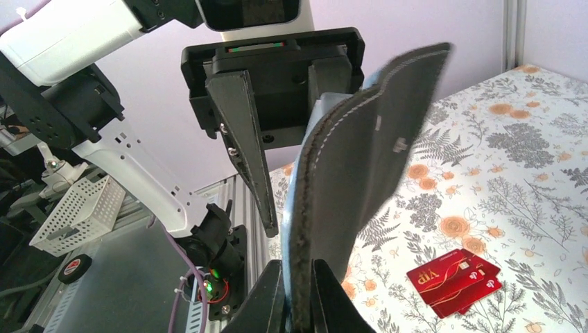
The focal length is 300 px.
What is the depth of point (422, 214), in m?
0.51
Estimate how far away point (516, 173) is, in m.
0.49
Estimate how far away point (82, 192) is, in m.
1.07
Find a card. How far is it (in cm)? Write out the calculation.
Pixel: (446, 306)
Endpoints: (435, 312), (497, 280)
Size in pixels = √((497 - 435)² + (312 - 280)²) = 70 px
Physical size ≈ 9.0 cm
Depth = focal length × physical size / size in pixels = 300 × 9.0 / 70 = 38.6 cm
